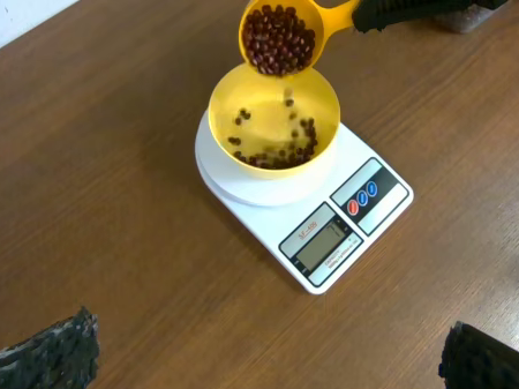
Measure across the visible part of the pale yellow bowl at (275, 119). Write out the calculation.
True span ~ 11.9 cm
Edge pixels: (209, 118), (337, 126)
Span in pixels = sqrt((337 - 209)**2 + (126 - 118)**2) = 128 px
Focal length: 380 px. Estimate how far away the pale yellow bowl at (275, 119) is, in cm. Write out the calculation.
Distance = focal length * true span / span in pixels = 380 * 11.9 / 128 = 35.3 cm
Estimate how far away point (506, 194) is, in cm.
40.8
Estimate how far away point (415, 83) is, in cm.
45.6
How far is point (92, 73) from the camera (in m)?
0.456
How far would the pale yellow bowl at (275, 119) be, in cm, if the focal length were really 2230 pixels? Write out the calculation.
Distance = focal length * true span / span in pixels = 2230 * 11.9 / 128 = 207.3 cm
